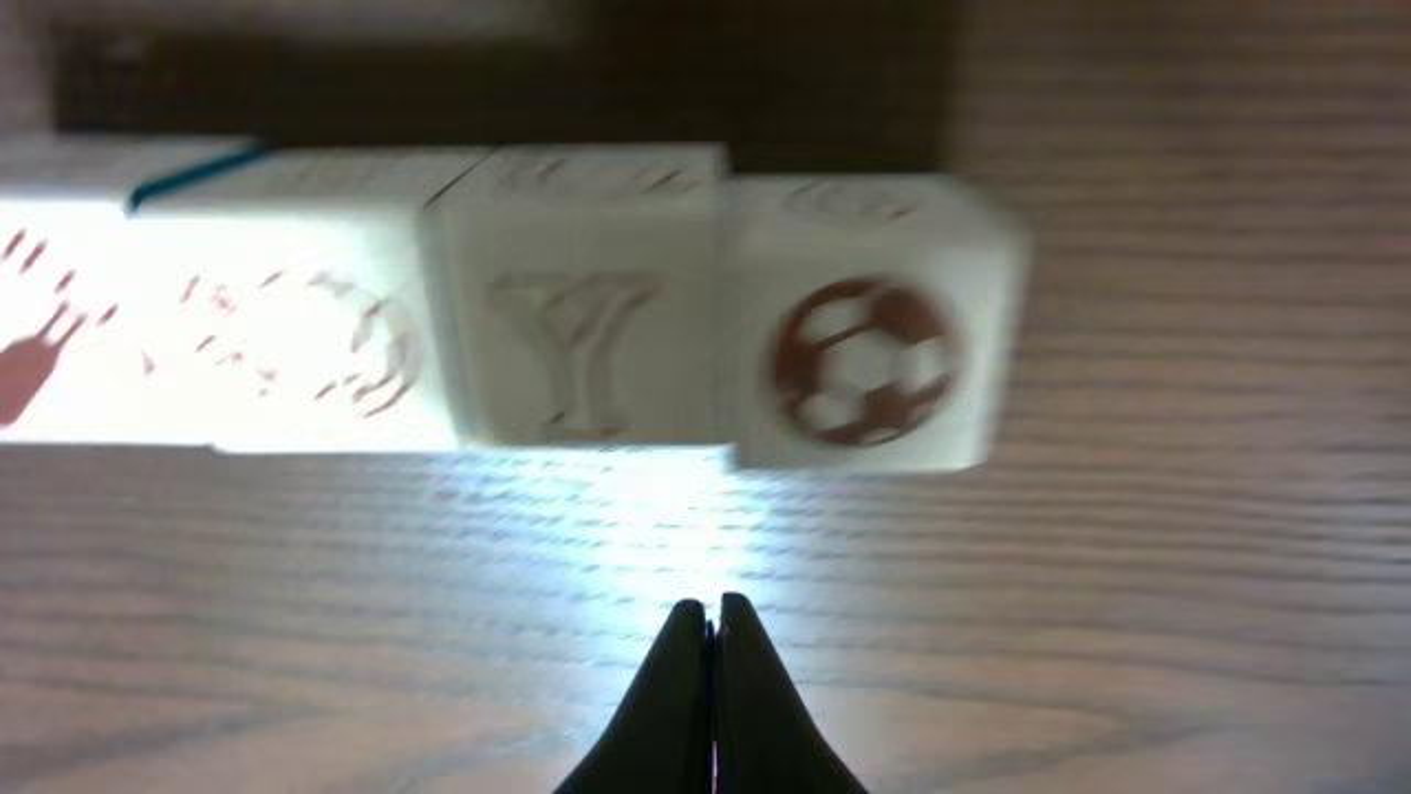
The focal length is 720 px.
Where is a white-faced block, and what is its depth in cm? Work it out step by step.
Pixel: (580, 234)
Edges: (455, 295), (715, 295)
Span in pixels = 715 − 455 = 260 px
True span ≈ 2.7 cm
Distance = focal length × true span / span in pixels = 720 × 2.7 / 260 = 7.5 cm
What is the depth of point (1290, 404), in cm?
11.5
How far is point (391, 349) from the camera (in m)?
0.077
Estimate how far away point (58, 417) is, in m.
0.082
